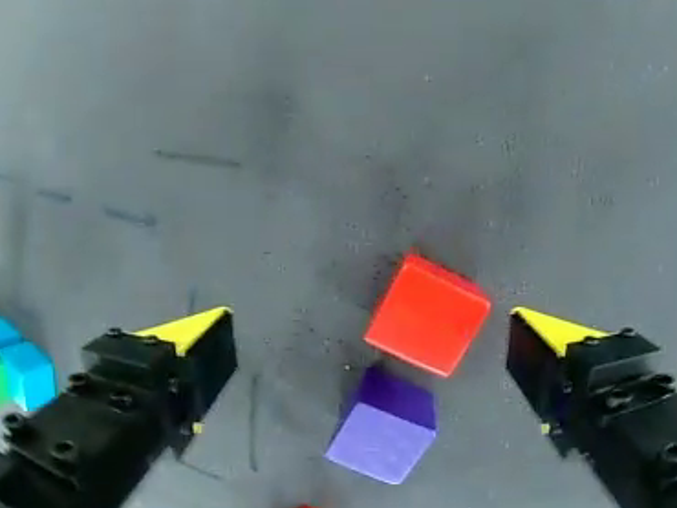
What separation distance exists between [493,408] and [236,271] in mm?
121

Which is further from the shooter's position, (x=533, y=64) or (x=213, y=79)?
(x=213, y=79)

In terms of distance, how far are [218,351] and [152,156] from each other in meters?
0.105

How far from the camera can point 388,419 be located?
0.400 ft

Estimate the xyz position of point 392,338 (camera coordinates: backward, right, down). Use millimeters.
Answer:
(-119, 16, 27)

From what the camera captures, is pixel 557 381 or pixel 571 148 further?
pixel 571 148

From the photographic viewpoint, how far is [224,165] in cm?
15.6

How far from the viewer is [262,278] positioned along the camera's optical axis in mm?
157

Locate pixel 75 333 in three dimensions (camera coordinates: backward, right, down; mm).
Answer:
(-187, -154, 54)

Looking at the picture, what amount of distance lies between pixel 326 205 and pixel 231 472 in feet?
0.485

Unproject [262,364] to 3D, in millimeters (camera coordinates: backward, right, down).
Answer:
(-162, -33, 49)

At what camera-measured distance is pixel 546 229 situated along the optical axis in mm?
134

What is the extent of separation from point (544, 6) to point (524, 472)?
0.212 metres

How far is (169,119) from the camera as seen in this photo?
160 millimetres

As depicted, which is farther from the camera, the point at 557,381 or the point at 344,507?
the point at 344,507

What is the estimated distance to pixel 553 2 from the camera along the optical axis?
0.120 m

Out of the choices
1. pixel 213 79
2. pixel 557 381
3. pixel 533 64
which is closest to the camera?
pixel 557 381

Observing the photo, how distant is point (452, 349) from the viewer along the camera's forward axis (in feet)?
0.382

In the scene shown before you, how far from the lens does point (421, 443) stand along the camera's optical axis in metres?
0.121

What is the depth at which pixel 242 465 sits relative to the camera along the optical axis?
173 mm

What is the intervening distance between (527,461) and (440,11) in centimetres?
20.4

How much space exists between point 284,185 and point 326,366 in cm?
7.6

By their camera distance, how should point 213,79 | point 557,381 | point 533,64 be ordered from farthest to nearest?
point 213,79 > point 533,64 > point 557,381
